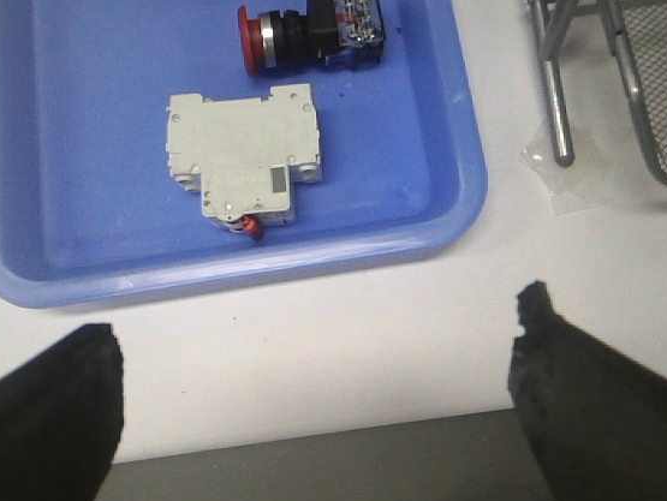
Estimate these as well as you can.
In this picture, how far from the camera is the spot at pixel [525, 357]?
[A] 10.7 centimeters [B] 5.0 centimeters
-> [A]
Need depth of the spot at pixel [127, 101] from the camera.
[A] 114.8 centimeters [B] 33.6 centimeters [C] 62.2 centimeters
-> [B]
Identify the one closer to the camera: the spot at pixel [597, 351] or the spot at pixel [95, 31].
[A] the spot at pixel [95, 31] [B] the spot at pixel [597, 351]
-> [B]
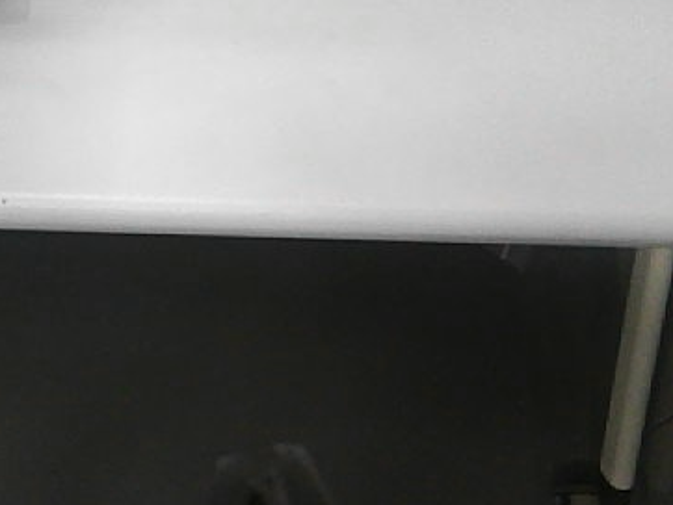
In this picture, how far from the camera is the spot at pixel [131, 452]?
[A] 110.1 centimeters [B] 244.5 centimeters [C] 73.9 centimeters [D] 164.1 centimeters
-> [A]
Need depth of the spot at pixel [461, 110] from the camera.
[A] 196.3 centimeters [B] 420.3 centimeters [C] 42.8 centimeters [D] 91.7 centimeters
-> [C]
Identify the one closer to the camera: the spot at pixel [636, 236] or the spot at pixel [350, 444].
[A] the spot at pixel [636, 236] [B] the spot at pixel [350, 444]
-> [A]
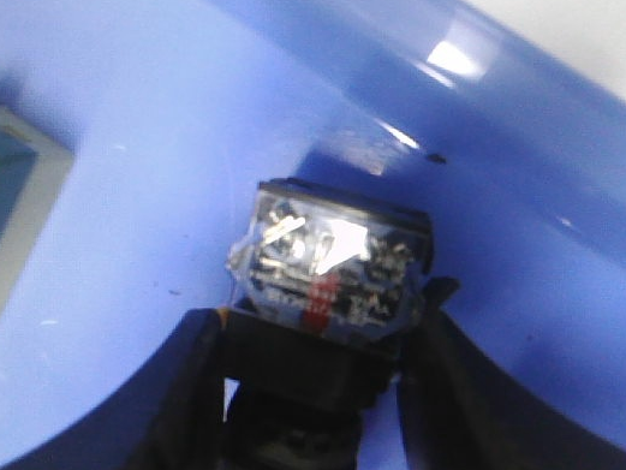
In this picture, how far from the camera is the spot at pixel [306, 21]?
[A] 20.2 centimeters [B] 12.1 centimeters
-> [B]
Need depth of the spot at pixel [471, 448] from the camera.
[A] 14.8 centimeters [B] 7.8 centimeters
-> [B]
Identify the one closer to the camera: the spot at pixel [91, 325] or the spot at pixel [101, 450].
[A] the spot at pixel [101, 450] [B] the spot at pixel [91, 325]
-> [A]
